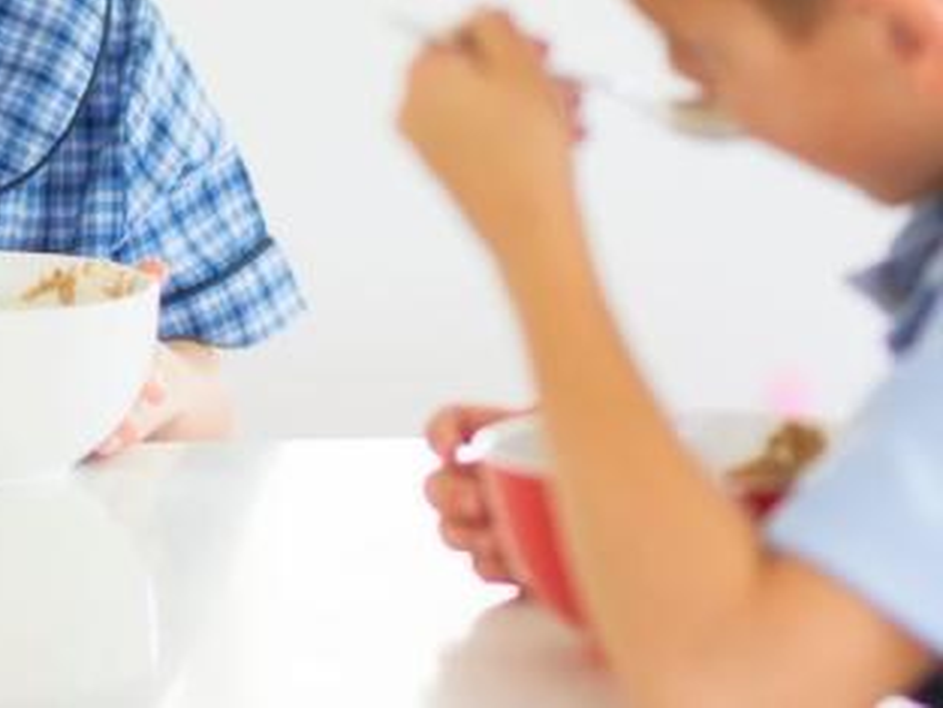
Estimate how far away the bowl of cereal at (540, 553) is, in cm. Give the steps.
Endpoints: (532, 601), (821, 425)
Real size ≈ 11.6 cm
Size in the image = √((821 − 532)² + (601 − 425)²) = 338 px
Focal length ≈ 4510 px
Depth = focal length × real size / size in the image = 4510 × 11.6 / 338 = 154.8 cm
